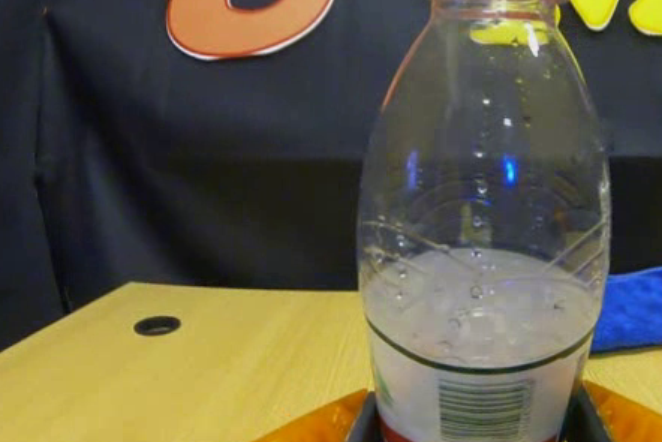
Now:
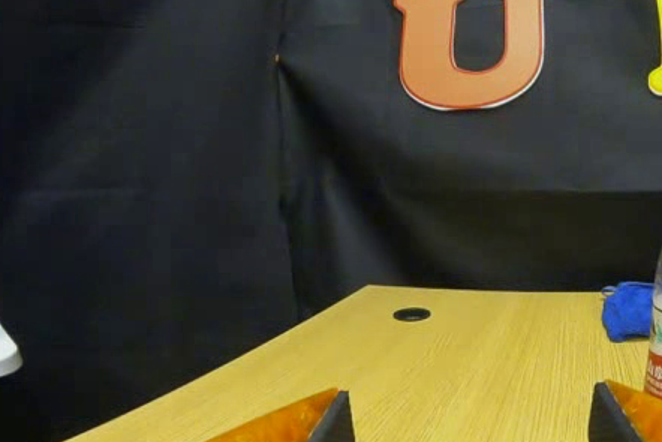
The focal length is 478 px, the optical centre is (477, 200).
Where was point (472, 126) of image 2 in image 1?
[244, 79]
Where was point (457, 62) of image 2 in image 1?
[233, 0]
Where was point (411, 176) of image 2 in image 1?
[167, 145]
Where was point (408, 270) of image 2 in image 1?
[180, 262]
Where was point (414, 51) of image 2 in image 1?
out of view
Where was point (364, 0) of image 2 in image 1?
out of view
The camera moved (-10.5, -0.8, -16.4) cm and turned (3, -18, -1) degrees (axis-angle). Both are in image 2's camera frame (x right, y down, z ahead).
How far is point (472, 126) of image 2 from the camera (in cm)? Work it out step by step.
In image 1: (244, 79)
Lens distortion: too large to triangulate
Depth by eye ≈ 75.4 cm
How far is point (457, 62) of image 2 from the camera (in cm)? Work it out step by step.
In image 1: (233, 0)
Lens distortion: too large to triangulate
Depth by eye ≈ 76.7 cm
